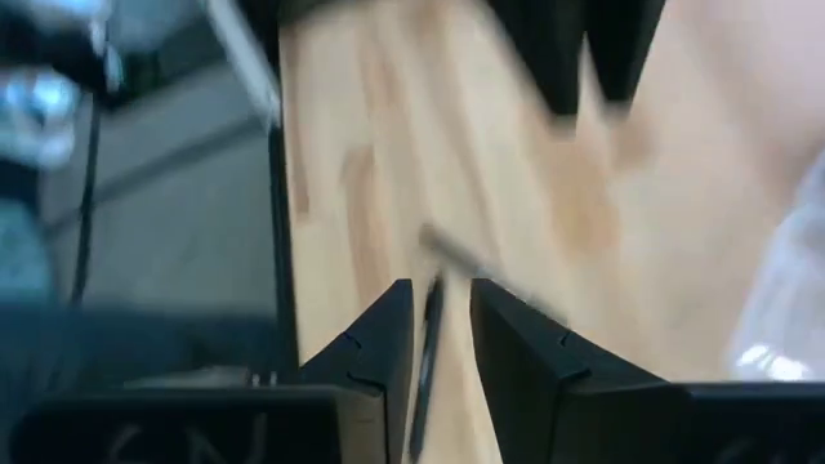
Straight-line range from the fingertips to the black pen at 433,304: 23.3 cm.
